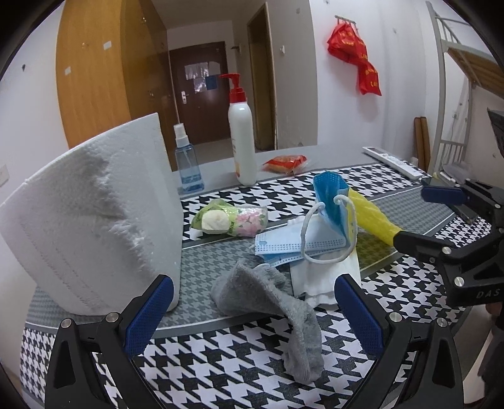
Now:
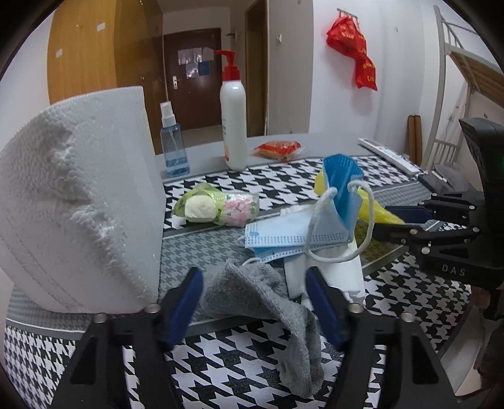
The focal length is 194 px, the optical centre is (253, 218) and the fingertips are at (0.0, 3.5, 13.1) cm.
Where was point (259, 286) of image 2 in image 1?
[265, 284]
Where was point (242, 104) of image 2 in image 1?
[248, 124]
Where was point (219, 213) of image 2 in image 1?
[232, 225]
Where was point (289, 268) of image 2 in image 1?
[294, 271]
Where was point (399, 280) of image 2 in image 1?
[397, 280]
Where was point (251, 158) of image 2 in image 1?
[260, 173]
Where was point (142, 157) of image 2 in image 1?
[162, 177]
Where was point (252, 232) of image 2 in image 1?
[261, 241]
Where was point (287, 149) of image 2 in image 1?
[293, 163]
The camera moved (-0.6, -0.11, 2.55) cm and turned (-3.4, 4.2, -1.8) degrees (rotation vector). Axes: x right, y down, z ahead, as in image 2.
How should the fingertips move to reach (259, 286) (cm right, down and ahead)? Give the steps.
Match in image 1: (265, 284)
Lens distortion: small
Without the rotation = (265, 284) rotated by (3.4, -4.2, 1.8) degrees = (249, 271)
Parallax in y = 271 − 286 = -15 px
Pixels from centre = 271 − 218 = 53 px
Depth = (focal length × move down − pixels from centre × move ahead) / parallax = (194 × (-0.11) − 53 × 2.55) / (-15) = (-21.34 − 135.15) / (-15) = -156.49 / (-15) = 10.4 cm
Right of the camera ≈ 0.3 cm
Down from the camera ≈ 3.8 cm
From the fingertips = (right, down, depth) − fingertips = (0.3, 3.8, 10.4) − (0.0, 3.5, 13.1) = (0.3, 0.3, -2.7) cm
Between the fingers? maybe
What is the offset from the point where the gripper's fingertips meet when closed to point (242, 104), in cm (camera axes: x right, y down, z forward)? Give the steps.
Match in image 1: (248, 124)
Lens distortion: too large to triangulate
Depth ≈ 24.7 cm
Right of the camera ≈ -1.6 cm
Down from the camera ≈ -16.6 cm
From the fingertips = (right, down, depth) − fingertips = (-1.6, -16.6, 24.7) − (0.0, 3.5, 13.1) = (-1.6, -20.1, 11.6) cm
Between the fingers? no
